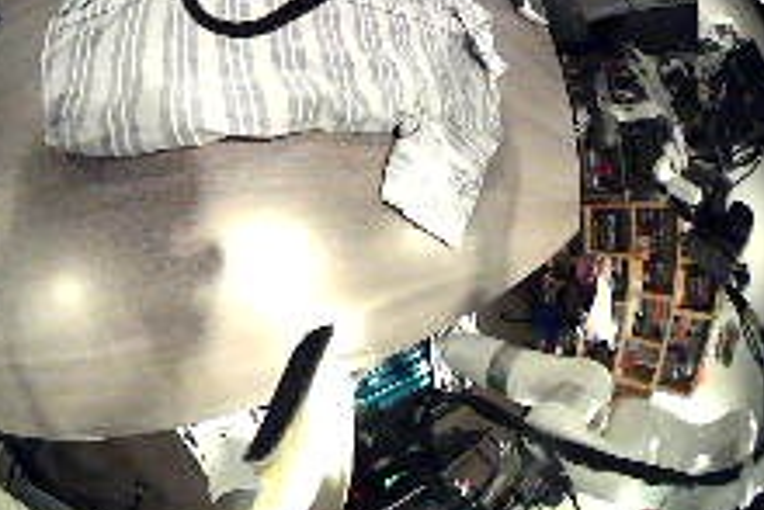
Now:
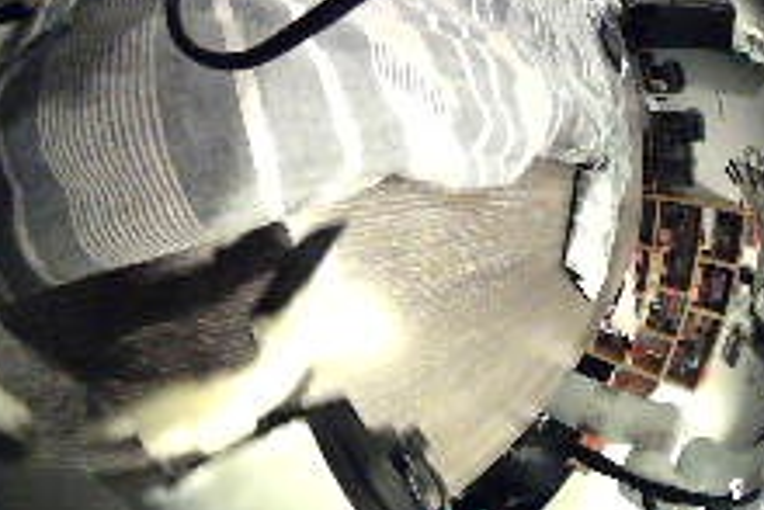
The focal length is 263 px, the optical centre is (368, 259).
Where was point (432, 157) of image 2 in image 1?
[218, 126]
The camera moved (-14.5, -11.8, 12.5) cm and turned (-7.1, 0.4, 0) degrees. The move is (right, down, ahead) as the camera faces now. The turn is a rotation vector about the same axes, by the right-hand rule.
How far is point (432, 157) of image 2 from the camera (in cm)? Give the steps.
Same point in image 1: (218, 126)
Lens distortion: too large to triangulate
Depth ~ 5.2 cm
